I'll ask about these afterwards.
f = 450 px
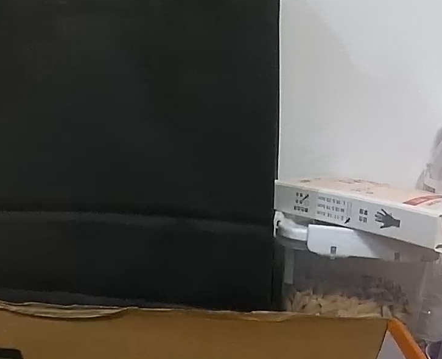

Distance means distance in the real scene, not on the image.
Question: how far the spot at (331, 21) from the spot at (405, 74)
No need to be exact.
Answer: 0.08 m

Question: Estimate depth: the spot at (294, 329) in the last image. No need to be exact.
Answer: 0.28 m

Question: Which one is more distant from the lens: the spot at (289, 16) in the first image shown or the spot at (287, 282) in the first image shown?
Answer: the spot at (289, 16) in the first image shown

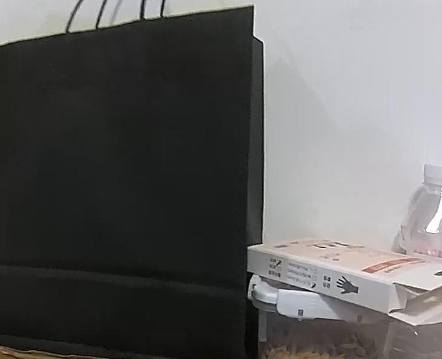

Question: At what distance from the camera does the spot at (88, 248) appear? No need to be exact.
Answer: 0.34 m

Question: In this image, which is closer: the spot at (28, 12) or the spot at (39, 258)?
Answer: the spot at (39, 258)

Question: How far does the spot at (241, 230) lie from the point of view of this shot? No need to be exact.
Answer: 0.31 m

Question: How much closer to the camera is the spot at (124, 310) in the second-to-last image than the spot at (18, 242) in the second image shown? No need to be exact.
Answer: 0.07 m

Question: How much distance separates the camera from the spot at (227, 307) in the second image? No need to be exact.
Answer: 0.31 m

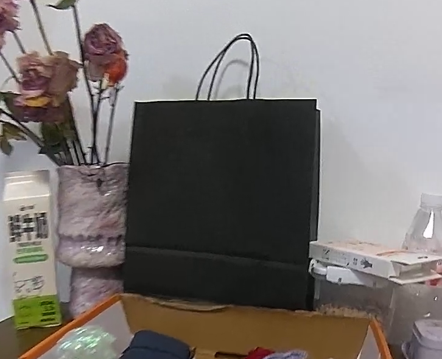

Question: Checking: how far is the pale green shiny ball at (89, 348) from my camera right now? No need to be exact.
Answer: 0.38 m

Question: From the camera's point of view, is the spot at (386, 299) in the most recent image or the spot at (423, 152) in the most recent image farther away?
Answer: the spot at (423, 152) in the most recent image

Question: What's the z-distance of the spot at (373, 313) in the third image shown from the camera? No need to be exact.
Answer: 0.52 m

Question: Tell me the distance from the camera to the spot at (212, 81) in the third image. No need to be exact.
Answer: 0.67 m

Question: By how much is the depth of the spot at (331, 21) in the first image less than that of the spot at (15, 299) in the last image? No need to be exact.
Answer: 0.24 m

